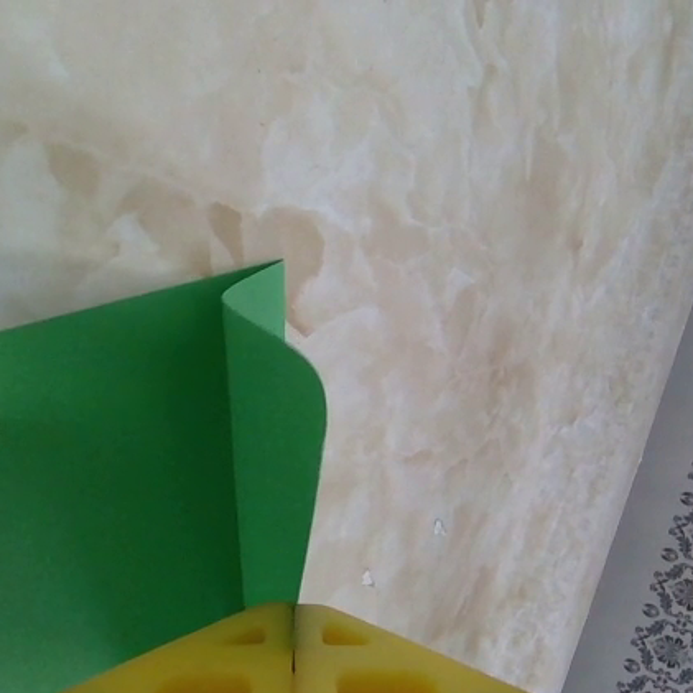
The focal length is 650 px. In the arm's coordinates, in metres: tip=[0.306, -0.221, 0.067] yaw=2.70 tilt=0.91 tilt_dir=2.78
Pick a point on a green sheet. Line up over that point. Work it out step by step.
Green sheet: pixel (63, 493)
Where the gripper would land: (85, 518)
Offset right in the picture ~ -0.003 m
Offset up in the picture ~ 0.007 m
Picture right, in the arm's axes = (cos(yaw), sin(yaw)) = (cos(2.70), sin(2.70)) = (-0.904, 0.427)
Picture up, in the arm's axes = (-sin(yaw), cos(yaw)) = (-0.427, -0.904)
Move = offset right * picture right + offset up * picture up = -0.003 * (-0.904, 0.427) + 0.007 * (-0.427, -0.904) = (0.000, -0.008) m
New position = tip + move = (0.306, -0.221) + (0.000, -0.008) = (0.306, -0.229) m
Length of the move = sqrt(0.000**2 + (-0.008)**2) = 0.008 m
Lined up already (within 0.02 m)? 0.008 < 0.02, so yes
